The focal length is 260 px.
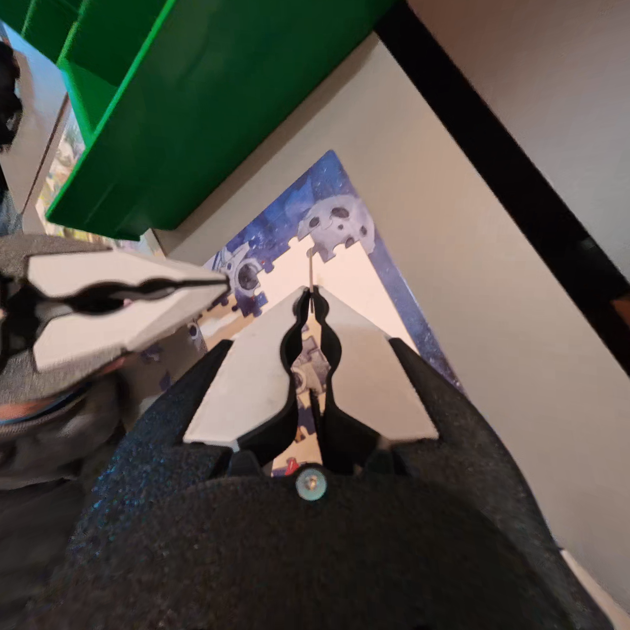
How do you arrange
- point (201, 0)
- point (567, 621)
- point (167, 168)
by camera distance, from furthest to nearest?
point (167, 168) > point (201, 0) > point (567, 621)

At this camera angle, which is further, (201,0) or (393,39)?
(393,39)

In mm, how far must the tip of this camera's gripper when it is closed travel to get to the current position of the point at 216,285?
61

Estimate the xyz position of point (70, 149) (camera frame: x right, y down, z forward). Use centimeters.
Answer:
(-34.6, -23.4, 37.4)

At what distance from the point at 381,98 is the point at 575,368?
198mm

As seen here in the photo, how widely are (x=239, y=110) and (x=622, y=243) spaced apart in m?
0.233

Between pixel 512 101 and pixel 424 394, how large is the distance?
0.563 ft

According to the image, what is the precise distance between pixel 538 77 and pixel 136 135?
22.9cm

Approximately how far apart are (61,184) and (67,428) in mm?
369

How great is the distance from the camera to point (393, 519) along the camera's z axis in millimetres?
47

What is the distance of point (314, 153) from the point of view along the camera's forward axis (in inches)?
7.88

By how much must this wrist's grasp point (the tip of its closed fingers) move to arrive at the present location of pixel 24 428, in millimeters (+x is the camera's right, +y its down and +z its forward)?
(-227, 104, 55)

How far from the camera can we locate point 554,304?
0.140 m

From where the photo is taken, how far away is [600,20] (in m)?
0.125

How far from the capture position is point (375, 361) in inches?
3.36

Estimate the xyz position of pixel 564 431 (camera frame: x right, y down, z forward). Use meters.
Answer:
(0.134, 0.063, 0.142)

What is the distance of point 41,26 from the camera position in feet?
0.794

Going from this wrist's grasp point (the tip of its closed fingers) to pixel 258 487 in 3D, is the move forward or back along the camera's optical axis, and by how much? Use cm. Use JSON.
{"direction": "back", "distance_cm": 10.1}

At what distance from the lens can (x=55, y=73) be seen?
379 mm

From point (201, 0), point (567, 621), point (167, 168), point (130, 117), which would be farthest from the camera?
point (167, 168)

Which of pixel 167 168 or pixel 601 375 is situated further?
pixel 167 168

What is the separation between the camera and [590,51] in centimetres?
12.8

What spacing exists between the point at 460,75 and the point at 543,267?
0.120 m

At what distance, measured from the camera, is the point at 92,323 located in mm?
143

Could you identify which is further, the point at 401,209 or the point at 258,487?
the point at 401,209

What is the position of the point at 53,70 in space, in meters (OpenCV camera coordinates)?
(-0.377, -0.353, 0.381)

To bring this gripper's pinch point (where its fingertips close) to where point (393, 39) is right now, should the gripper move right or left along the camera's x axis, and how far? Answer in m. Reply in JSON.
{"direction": "right", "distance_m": 0.051}
